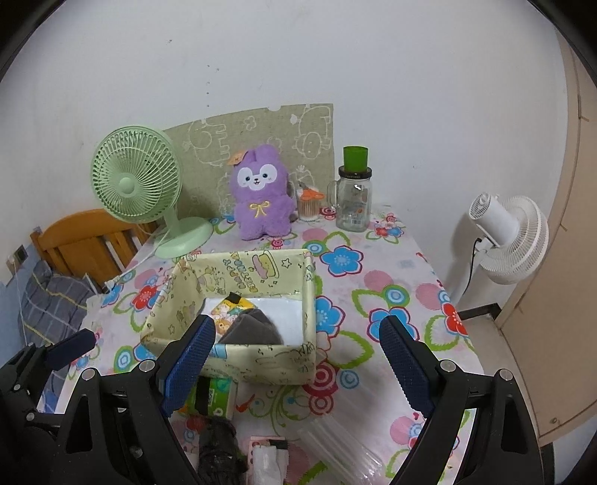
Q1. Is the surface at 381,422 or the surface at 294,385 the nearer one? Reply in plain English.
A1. The surface at 381,422 sits closer.

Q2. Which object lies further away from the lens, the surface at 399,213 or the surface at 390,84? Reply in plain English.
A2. The surface at 399,213 is deeper.

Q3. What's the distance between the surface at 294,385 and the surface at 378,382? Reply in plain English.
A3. 4.1 inches

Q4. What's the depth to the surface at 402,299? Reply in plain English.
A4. Estimated at 13.5 inches.

